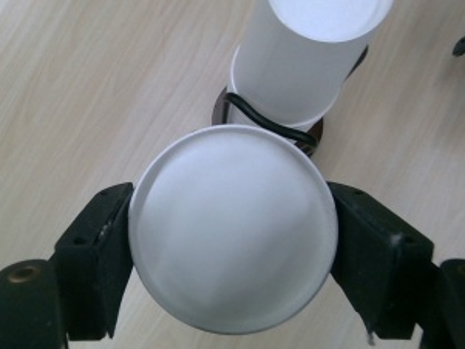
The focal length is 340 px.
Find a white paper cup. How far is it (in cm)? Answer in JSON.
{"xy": [234, 216], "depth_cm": 8.7}
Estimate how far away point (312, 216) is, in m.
0.09
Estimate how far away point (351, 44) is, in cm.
14.0
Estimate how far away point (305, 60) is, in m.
0.15
